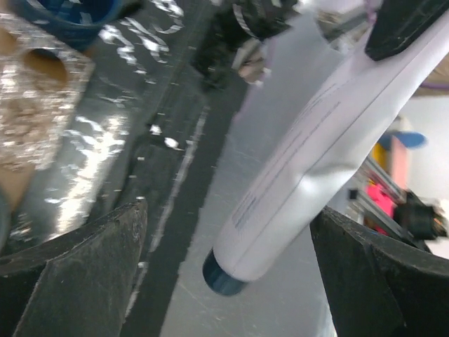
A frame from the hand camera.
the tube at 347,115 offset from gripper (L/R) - right by 1.6 inches
